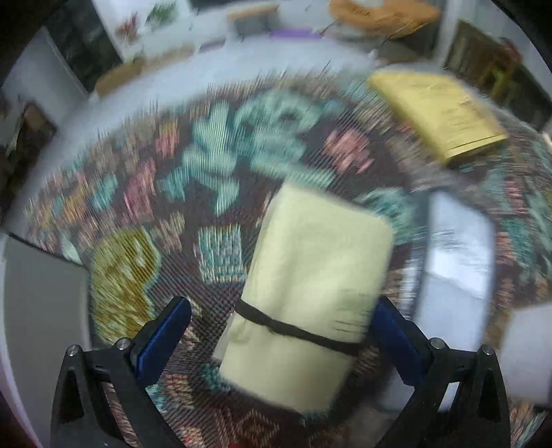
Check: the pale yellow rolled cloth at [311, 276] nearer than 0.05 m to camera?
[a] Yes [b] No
[b] No
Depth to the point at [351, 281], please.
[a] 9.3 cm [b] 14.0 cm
[a] 9.3 cm
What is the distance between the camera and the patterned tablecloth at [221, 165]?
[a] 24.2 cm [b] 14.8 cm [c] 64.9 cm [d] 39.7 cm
[b] 14.8 cm
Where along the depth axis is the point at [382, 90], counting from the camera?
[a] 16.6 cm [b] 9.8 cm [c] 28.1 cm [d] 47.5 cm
[a] 16.6 cm
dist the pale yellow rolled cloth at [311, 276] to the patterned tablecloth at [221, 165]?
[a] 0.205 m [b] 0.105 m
[b] 0.105 m
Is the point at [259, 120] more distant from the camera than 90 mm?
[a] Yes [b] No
[a] Yes
